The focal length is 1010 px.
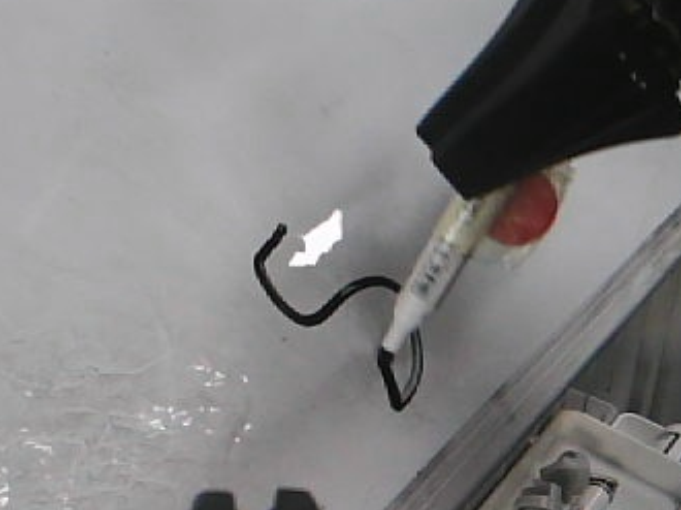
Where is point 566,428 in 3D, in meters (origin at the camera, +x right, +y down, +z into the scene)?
(0.133, 0.103, 0.616)

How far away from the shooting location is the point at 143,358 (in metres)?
0.316

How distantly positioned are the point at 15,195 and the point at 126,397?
71mm

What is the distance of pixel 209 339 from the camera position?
1.096 ft

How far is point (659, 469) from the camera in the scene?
620mm

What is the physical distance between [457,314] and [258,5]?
0.476 feet

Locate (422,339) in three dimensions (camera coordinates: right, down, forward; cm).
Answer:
(3.1, 3.3, 39.6)

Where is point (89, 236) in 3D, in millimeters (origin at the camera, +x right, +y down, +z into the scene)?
(-79, -6, 317)

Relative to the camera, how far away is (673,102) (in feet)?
1.004

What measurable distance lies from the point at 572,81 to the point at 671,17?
0.033m

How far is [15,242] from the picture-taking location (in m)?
0.300

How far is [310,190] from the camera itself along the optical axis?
1.258 feet

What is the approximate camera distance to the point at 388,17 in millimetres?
443

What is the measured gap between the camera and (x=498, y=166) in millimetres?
326

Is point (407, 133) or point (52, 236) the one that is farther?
point (407, 133)

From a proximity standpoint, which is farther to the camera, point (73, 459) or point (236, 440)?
point (236, 440)

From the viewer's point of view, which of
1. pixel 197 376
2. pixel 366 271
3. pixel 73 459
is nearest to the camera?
pixel 73 459

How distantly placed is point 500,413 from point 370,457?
2.78 inches

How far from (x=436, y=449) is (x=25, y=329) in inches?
6.46

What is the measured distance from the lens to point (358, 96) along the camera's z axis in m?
0.416

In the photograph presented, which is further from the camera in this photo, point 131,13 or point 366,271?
point 366,271

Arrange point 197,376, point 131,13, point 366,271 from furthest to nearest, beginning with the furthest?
point 366,271 > point 131,13 > point 197,376

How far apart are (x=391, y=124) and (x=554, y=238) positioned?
0.099m
